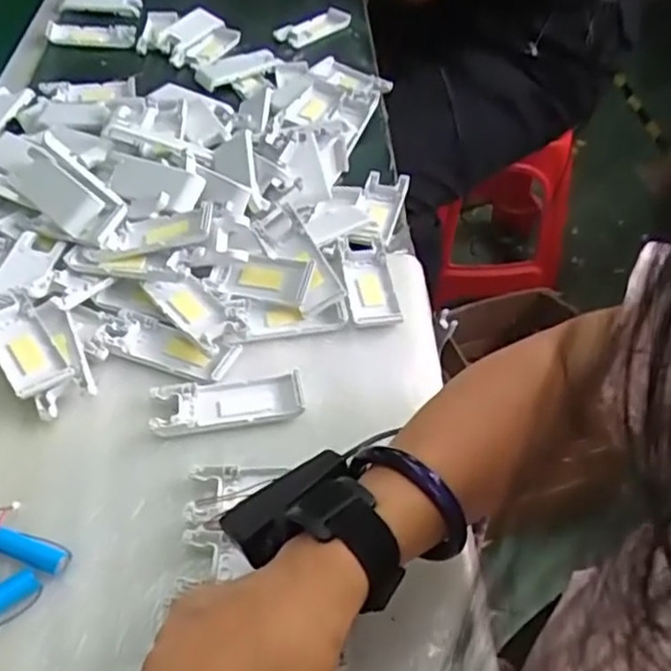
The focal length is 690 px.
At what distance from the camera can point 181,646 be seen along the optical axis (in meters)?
0.291

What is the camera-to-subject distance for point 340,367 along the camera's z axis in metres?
0.503

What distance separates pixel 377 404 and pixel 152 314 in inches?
7.47

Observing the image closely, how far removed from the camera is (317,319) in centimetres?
53.7

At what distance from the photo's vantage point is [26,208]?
588 mm

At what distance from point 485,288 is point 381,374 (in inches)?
41.58

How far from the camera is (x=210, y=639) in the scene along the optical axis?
0.937 feet

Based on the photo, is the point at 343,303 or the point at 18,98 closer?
the point at 343,303

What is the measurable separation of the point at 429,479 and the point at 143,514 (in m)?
0.202

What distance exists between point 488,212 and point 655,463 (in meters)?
1.642

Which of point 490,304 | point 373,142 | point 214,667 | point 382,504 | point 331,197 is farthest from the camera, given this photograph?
point 490,304

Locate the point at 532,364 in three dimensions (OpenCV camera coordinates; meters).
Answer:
(0.111, 0.016, 0.385)

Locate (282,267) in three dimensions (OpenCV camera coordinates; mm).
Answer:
(-43, -55, 558)

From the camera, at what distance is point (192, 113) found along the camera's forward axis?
2.329 feet

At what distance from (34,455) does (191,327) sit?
0.457ft

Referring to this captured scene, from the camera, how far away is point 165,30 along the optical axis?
35.00 inches

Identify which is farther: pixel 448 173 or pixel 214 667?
pixel 448 173

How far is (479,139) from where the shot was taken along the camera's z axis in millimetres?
1143

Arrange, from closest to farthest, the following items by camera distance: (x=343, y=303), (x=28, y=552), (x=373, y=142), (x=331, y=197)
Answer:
(x=28, y=552)
(x=343, y=303)
(x=331, y=197)
(x=373, y=142)

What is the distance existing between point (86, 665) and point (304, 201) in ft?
1.296

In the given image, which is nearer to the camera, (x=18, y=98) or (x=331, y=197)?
(x=331, y=197)

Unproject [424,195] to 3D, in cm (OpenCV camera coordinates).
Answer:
(14.0, -21.9, 108.8)

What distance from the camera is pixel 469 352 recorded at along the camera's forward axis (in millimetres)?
1329
